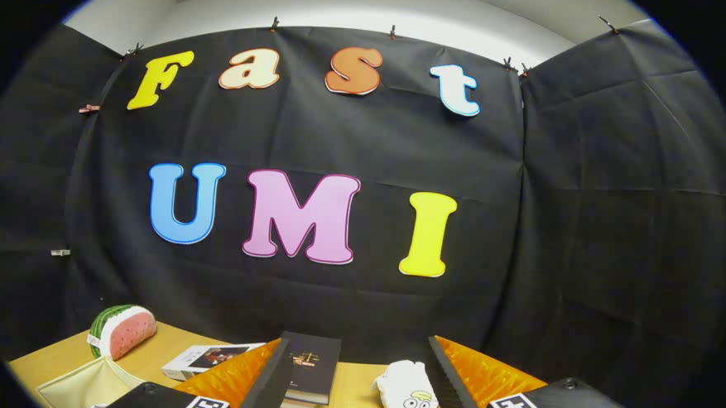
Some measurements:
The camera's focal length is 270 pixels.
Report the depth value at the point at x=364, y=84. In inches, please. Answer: 35.3
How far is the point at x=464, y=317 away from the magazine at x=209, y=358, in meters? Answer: 0.846
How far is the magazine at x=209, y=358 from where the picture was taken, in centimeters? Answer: 45.8
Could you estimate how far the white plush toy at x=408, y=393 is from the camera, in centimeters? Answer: 42.2
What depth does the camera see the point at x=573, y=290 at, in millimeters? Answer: 609
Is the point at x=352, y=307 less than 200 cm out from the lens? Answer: Yes
